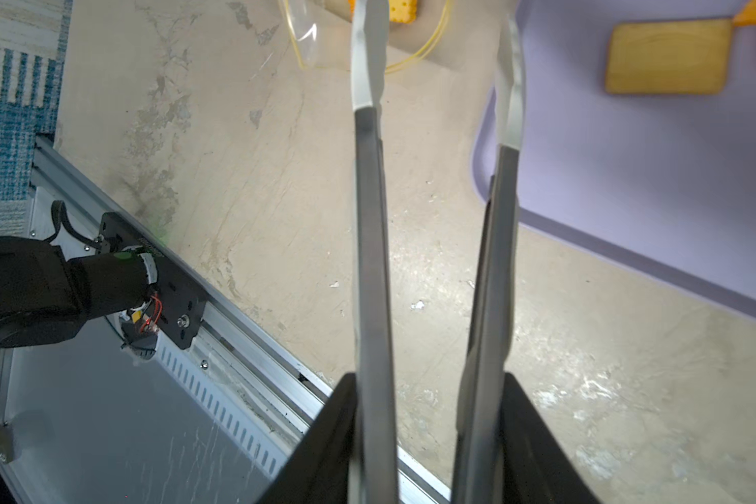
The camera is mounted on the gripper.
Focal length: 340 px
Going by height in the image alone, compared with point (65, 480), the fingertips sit higher.
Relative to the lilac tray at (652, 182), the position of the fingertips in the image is lower.
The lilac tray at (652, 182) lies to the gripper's right.
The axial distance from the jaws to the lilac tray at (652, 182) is 5.0 inches.
